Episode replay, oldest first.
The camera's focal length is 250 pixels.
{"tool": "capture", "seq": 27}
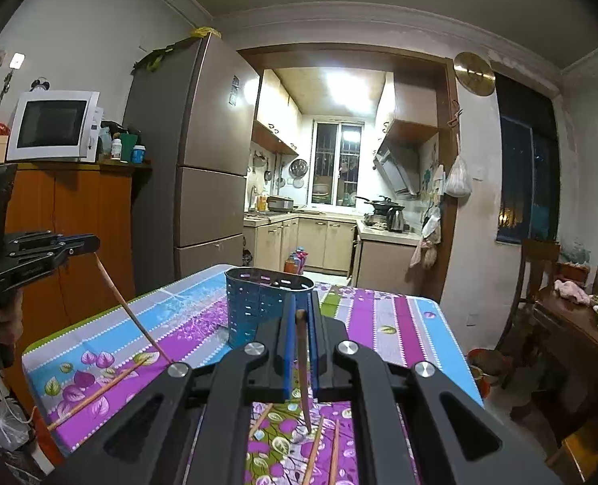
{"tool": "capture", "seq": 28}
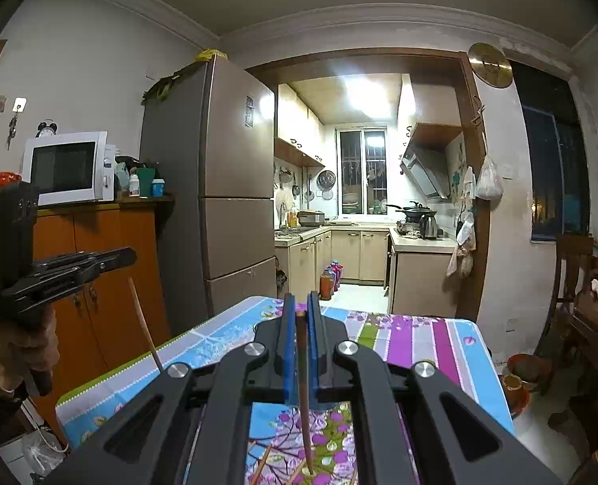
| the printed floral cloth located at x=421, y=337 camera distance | 0.56 metres |
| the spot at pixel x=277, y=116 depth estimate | 1.97 metres |
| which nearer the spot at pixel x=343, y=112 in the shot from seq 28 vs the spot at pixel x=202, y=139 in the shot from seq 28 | The spot at pixel x=202, y=139 in the shot from seq 28 |
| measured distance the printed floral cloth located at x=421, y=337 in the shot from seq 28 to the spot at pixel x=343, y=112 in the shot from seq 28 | 3.14 metres |
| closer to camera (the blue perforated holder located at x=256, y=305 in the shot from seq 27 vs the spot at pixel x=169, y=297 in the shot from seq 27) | The blue perforated holder located at x=256, y=305 in the shot from seq 27 |
